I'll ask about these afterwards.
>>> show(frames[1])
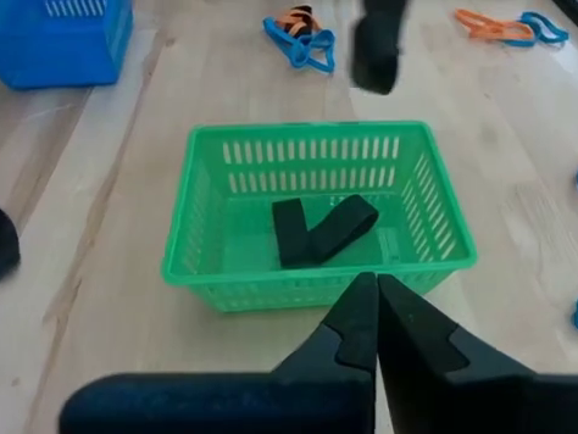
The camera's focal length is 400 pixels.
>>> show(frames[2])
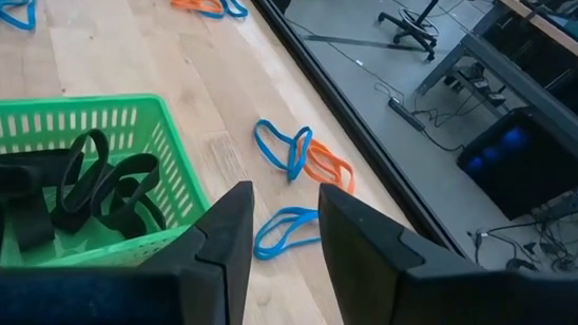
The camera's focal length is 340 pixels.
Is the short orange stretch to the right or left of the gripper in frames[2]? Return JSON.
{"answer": "left"}
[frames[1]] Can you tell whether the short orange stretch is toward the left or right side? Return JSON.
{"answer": "right"}
